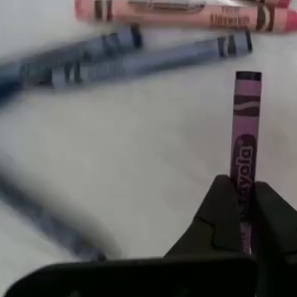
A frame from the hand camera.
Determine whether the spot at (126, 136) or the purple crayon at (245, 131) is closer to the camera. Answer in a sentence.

In this photo, of the spot at (126, 136) and the purple crayon at (245, 131), the one closer to the camera is the purple crayon at (245, 131).

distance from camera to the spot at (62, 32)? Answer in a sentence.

In this image, the depth of the spot at (62, 32) is roughly 0.136 metres.

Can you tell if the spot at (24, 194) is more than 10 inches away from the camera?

No.

